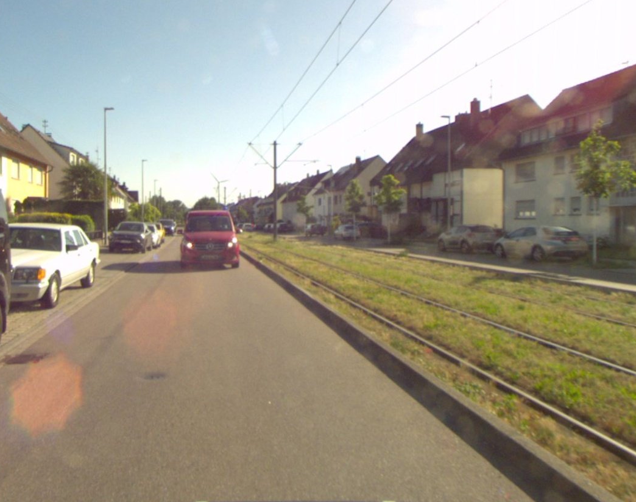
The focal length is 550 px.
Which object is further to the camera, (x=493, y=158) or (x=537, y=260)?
(x=493, y=158)

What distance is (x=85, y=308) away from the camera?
1000 cm

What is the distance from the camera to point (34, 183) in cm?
3646

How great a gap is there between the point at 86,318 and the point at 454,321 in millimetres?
6245

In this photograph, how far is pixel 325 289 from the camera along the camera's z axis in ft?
46.1

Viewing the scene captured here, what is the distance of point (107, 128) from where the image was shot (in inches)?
1287

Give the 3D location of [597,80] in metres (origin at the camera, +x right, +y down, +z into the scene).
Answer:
(18.45, -11.92, 42.91)

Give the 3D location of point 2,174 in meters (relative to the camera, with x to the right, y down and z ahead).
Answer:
(-19.17, -4.59, 30.07)

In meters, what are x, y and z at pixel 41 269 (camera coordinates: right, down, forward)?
(-4.75, 0.33, 8.67)

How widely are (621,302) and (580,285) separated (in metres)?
3.94

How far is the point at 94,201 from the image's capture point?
3283 cm

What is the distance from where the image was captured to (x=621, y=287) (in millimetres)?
16340

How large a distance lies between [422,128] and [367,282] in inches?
2232

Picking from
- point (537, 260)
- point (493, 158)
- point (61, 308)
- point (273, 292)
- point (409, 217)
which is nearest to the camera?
point (61, 308)

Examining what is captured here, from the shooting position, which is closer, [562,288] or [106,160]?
[562,288]

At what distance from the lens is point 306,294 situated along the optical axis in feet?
41.4

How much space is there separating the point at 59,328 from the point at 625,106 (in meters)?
35.0

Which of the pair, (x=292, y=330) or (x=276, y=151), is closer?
(x=292, y=330)

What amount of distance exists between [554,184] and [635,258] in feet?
49.1

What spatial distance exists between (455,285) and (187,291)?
7.15 meters

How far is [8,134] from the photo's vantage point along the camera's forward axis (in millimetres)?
33585

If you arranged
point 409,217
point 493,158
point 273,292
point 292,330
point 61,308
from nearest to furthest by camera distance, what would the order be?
point 292,330, point 61,308, point 273,292, point 493,158, point 409,217

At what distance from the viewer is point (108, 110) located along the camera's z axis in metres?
32.7
